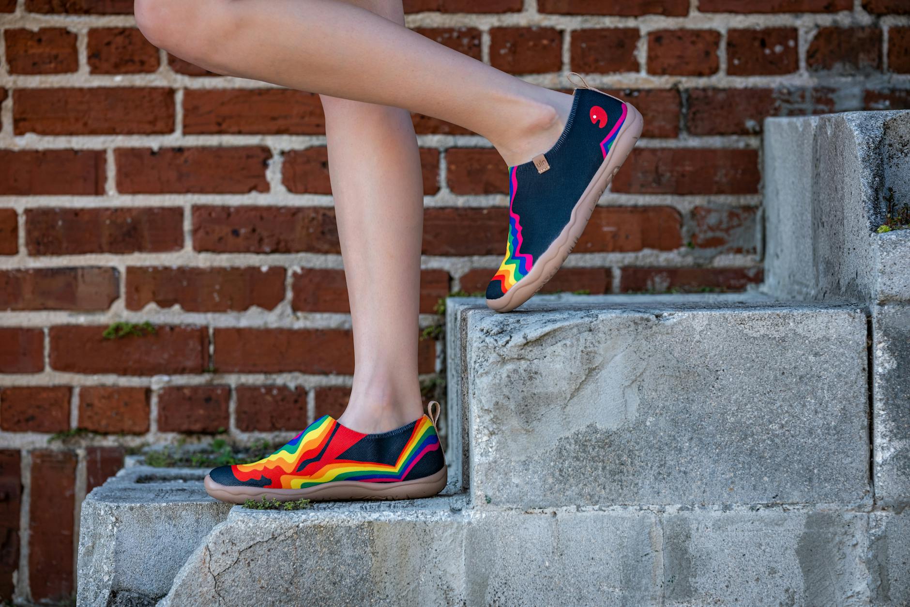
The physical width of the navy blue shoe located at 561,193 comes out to 9 centimetres.
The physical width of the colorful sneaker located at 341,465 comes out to 8 centimetres.
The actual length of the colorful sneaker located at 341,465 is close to 25 centimetres.
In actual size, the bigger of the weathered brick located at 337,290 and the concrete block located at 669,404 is the concrete block.
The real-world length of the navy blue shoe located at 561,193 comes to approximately 25 centimetres.
